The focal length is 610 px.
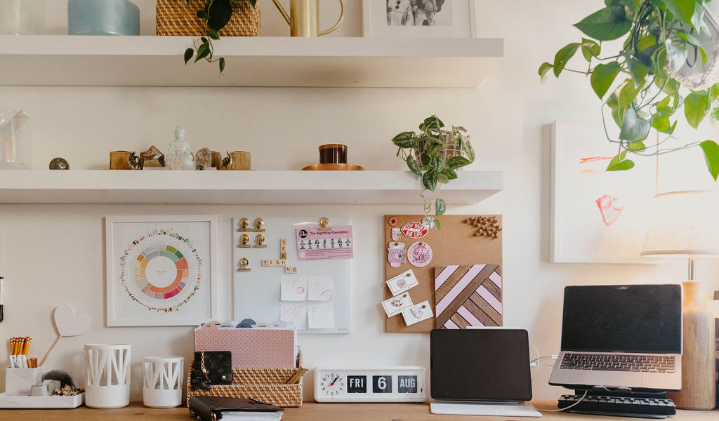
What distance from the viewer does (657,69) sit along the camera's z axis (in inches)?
42.7

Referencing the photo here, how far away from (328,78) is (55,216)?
3.26ft

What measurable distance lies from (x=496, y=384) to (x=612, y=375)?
33cm

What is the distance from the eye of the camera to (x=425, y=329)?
1972 millimetres

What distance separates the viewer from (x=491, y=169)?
6.62ft

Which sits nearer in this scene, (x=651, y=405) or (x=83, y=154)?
(x=651, y=405)

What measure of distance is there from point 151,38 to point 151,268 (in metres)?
0.73

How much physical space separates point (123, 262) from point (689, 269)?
180 centimetres

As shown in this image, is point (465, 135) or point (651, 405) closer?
point (651, 405)

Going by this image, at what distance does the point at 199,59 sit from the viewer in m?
1.70

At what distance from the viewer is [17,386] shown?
181 centimetres

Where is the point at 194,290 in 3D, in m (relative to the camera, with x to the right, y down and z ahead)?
(-0.53, 0.26, 1.96)

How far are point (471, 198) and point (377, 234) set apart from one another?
1.08 ft

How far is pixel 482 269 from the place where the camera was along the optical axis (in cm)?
198

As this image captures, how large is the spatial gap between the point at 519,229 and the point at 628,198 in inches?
14.7

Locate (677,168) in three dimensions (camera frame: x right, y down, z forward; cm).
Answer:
(106, -14, 202)

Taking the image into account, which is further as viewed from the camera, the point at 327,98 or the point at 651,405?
the point at 327,98

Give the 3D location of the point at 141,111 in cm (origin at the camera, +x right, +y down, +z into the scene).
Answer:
(-72, -33, 199)

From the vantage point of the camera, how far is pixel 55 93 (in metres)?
1.99

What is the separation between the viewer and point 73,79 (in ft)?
6.31

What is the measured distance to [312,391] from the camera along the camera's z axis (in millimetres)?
1937
